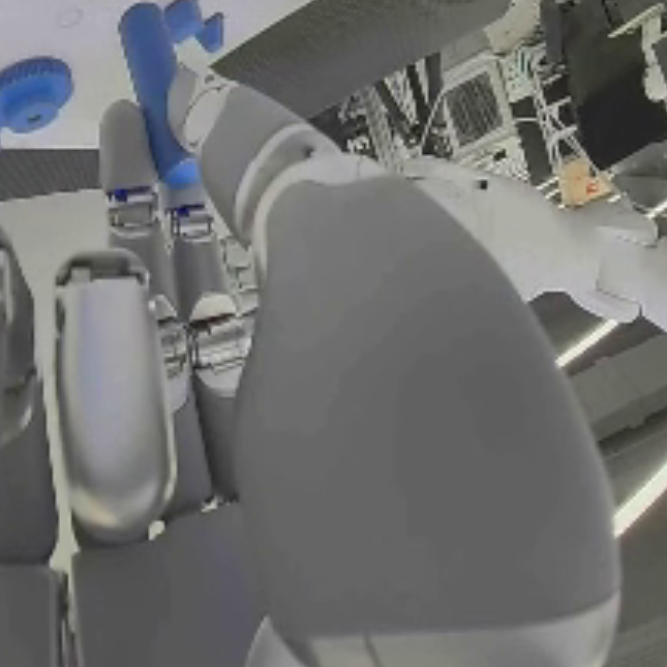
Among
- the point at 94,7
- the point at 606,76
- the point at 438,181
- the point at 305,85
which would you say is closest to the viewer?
the point at 94,7

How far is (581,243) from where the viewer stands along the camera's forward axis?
433mm

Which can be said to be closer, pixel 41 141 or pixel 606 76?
pixel 41 141

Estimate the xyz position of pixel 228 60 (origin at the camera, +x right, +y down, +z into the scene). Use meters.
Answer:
(-0.091, -0.191, 0.324)

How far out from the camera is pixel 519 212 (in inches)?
15.73

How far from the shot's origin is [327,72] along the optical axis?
47.8 cm

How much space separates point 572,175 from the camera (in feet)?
11.343

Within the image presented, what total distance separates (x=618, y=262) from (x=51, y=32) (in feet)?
1.871

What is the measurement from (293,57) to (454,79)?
7.687 feet

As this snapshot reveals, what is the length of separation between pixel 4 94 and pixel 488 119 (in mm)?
2781

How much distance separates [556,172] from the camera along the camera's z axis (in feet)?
11.608

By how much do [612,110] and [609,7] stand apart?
782 millimetres

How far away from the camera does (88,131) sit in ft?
1.010

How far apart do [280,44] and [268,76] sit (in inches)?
2.51

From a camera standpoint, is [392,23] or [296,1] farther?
[392,23]

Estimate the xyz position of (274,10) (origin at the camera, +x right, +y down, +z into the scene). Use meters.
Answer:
(-0.041, -0.192, 0.269)

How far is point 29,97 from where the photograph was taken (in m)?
0.190

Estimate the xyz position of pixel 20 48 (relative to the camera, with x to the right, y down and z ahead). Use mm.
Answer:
(-173, -122, 165)

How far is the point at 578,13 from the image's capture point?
6.638ft

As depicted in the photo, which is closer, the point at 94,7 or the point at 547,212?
the point at 94,7

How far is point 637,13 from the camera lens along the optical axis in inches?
49.94

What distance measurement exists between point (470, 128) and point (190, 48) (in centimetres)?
263.8

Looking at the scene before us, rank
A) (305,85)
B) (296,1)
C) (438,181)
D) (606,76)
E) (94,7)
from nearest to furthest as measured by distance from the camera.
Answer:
1. (94,7)
2. (296,1)
3. (438,181)
4. (305,85)
5. (606,76)
